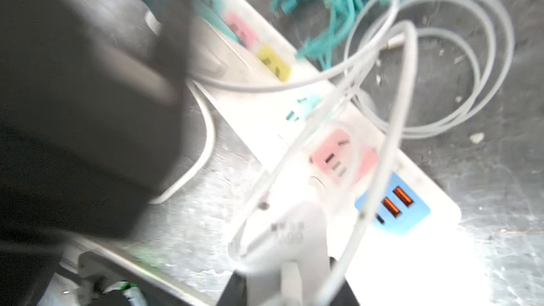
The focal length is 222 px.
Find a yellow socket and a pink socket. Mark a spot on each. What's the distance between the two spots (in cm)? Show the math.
Yellow socket: at (273, 61), depth ≈ 16.9 cm
Pink socket: at (330, 153), depth ≈ 15.7 cm
Offset in the image plane ≈ 7.7 cm
Depth offset = 16.9 - 15.7 = 1.2 cm
Total distance = √(offset in the image plane² + depth offset²) = √(7.7² + 1.2²) = 7.8 cm
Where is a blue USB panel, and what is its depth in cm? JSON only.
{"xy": [392, 205], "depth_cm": 14.3}
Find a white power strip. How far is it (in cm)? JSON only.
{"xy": [248, 113], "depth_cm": 17.0}
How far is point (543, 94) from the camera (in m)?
0.139
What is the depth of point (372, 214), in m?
0.145
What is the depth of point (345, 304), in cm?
6.4
